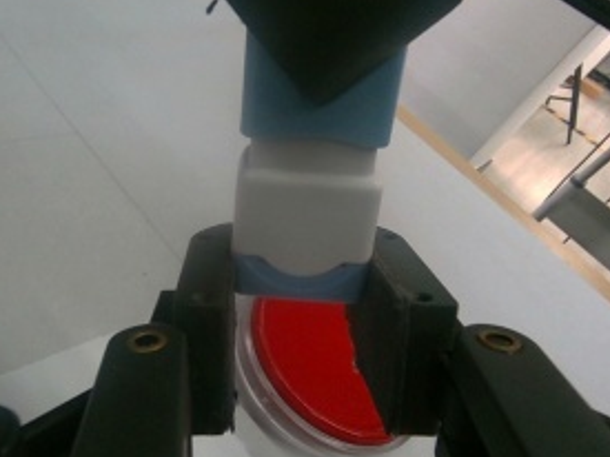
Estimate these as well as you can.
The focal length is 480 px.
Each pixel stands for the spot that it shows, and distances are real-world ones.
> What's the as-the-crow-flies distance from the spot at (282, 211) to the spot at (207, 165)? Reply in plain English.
~18.0 centimetres
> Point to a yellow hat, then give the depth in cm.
I'd need a view that shows the yellow hat, and this one doesn't.
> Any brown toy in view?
no
